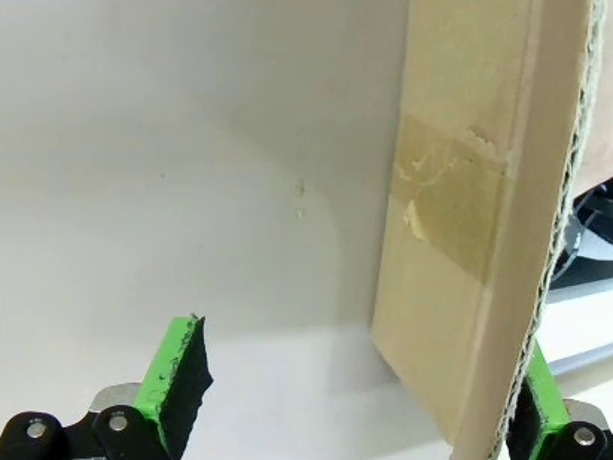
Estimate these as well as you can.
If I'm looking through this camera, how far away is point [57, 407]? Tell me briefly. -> The camera is 29.2cm from point [57, 407].
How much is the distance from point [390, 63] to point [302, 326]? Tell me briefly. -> About 16.2cm apart.
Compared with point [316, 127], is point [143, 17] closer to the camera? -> yes
